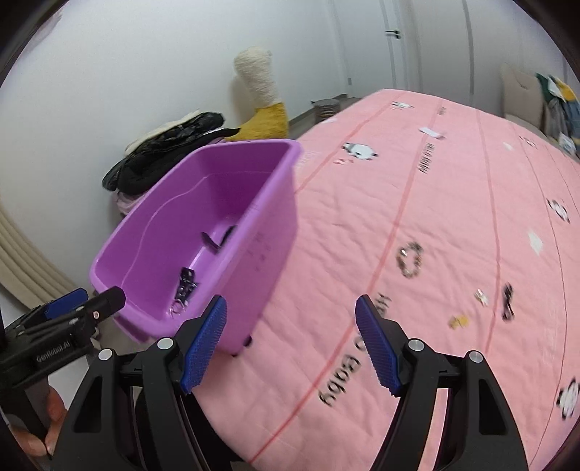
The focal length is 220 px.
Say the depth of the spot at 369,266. 381 millimetres
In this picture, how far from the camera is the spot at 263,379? 289 millimetres
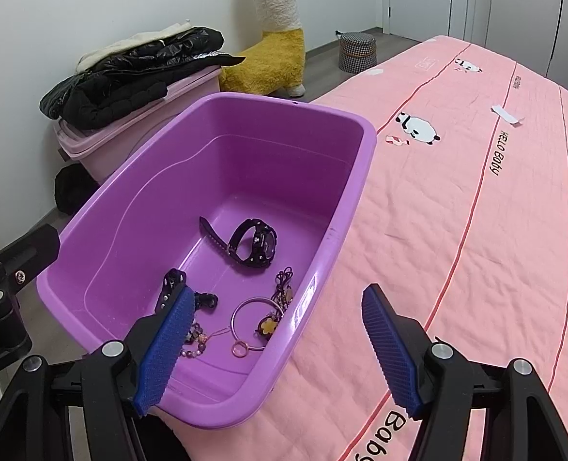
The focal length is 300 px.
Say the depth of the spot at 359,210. 478 millimetres
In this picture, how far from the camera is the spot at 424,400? 63 millimetres
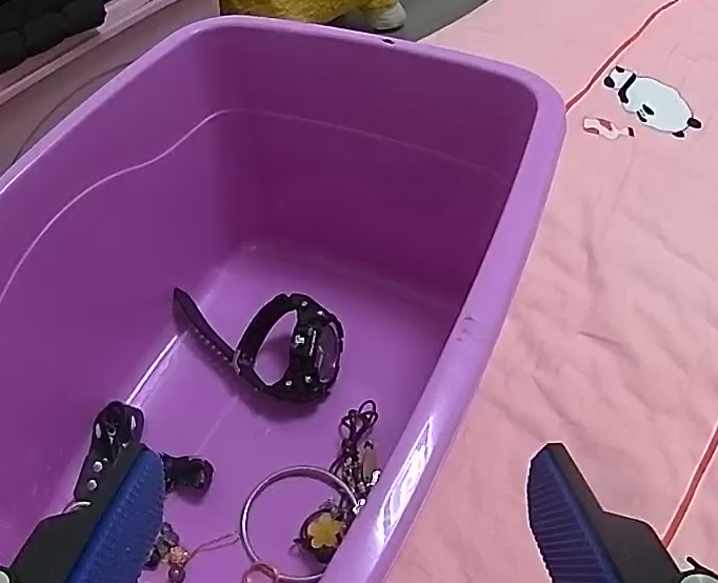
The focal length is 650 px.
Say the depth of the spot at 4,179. 299 millimetres
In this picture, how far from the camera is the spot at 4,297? 311 millimetres
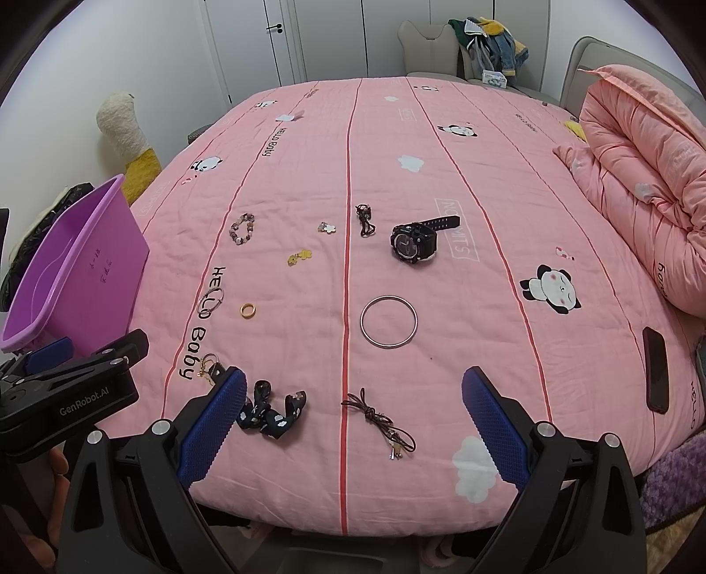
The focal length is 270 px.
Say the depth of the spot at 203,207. 515 millimetres
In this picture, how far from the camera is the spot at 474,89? 1002 millimetres
